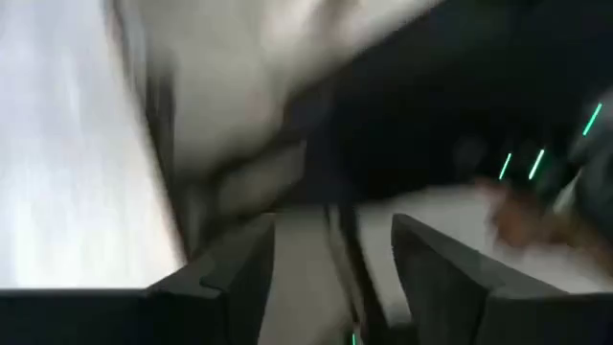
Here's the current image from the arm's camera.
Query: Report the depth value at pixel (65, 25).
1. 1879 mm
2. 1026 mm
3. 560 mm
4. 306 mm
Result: 4.
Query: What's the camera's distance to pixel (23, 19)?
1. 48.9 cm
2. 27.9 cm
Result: 2.
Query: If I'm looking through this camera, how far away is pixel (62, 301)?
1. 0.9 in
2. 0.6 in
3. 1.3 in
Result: 3.
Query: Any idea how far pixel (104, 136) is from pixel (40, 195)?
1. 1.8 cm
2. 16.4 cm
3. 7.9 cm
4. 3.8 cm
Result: 3.
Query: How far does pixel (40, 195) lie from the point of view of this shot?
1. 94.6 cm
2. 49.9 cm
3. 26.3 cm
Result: 3.
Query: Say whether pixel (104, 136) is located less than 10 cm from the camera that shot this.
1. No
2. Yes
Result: 1.
